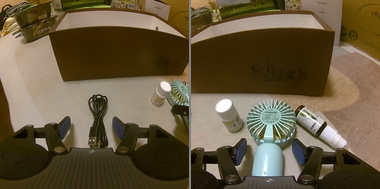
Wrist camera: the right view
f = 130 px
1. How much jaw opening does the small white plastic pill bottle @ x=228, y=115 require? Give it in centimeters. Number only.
2.6
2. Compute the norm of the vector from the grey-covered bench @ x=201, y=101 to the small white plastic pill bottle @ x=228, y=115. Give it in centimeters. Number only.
12.4
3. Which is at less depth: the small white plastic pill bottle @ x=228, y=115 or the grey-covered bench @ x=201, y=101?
small white plastic pill bottle
